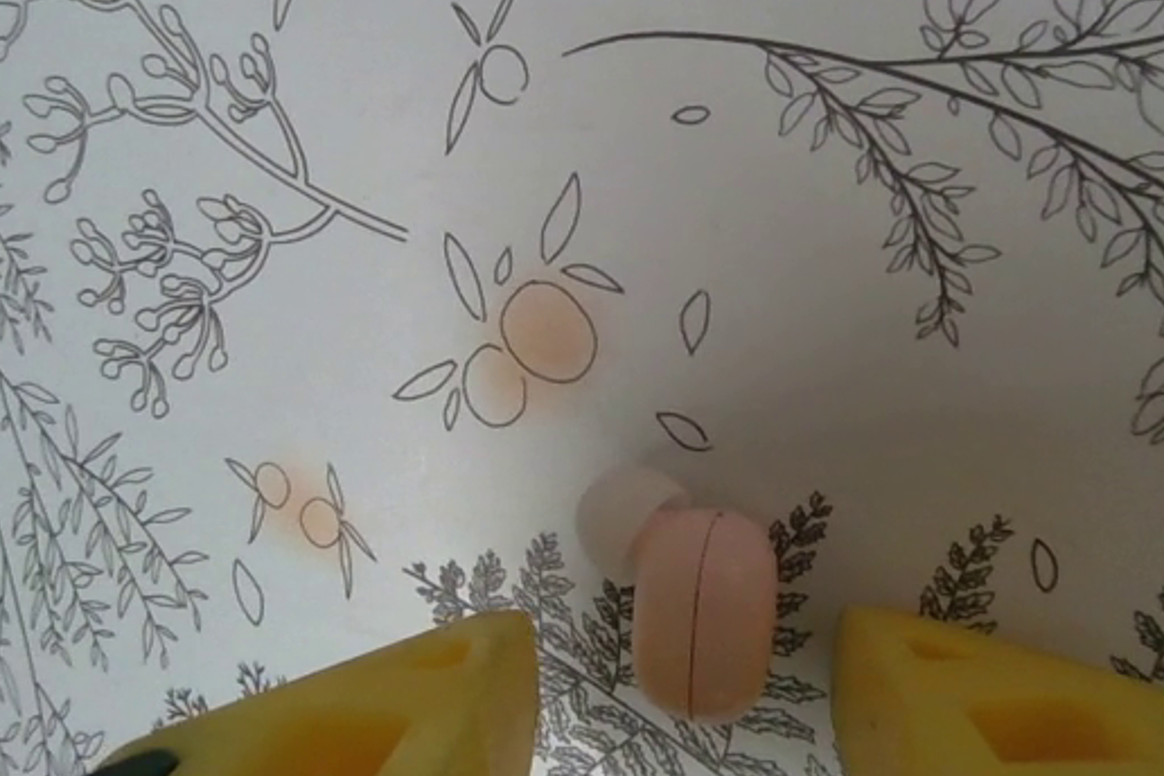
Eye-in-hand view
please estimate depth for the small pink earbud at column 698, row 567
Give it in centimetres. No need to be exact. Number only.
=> 9
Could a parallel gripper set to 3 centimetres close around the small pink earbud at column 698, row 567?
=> yes
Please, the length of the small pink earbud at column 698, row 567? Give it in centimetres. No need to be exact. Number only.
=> 3
